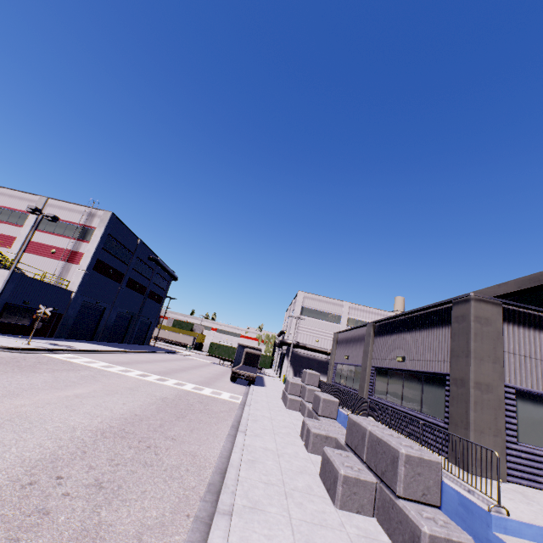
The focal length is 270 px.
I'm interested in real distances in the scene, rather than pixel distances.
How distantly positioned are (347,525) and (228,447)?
4.85m

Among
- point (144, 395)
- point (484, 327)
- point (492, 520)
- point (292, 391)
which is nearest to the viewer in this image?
point (492, 520)

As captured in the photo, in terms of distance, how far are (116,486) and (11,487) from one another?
1.84 m

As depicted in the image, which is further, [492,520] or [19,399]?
[19,399]

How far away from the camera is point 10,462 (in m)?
5.89

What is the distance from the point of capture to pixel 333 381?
22.3m

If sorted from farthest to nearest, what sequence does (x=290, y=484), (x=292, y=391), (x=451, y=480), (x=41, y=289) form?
(x=41, y=289)
(x=292, y=391)
(x=290, y=484)
(x=451, y=480)

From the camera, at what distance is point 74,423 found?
8.70 meters

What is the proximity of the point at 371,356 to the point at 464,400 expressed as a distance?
7820mm

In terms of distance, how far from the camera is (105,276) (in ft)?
112

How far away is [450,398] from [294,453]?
5741 mm

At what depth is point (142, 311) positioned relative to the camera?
45562 millimetres

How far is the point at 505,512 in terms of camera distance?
507 cm

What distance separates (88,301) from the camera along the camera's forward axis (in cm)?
3200

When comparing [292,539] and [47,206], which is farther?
[47,206]

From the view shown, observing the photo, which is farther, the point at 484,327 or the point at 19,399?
the point at 19,399

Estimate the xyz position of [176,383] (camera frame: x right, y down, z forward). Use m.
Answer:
(-7.14, 8.42, 20.50)

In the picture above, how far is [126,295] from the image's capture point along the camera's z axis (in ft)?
131

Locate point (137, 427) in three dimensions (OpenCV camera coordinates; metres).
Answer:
(-4.81, 5.56, 9.70)

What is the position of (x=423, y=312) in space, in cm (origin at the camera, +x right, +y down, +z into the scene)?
(648, 175, 1155)

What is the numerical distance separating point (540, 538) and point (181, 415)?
1187 centimetres

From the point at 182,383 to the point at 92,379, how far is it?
690 centimetres

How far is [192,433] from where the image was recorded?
10453 millimetres
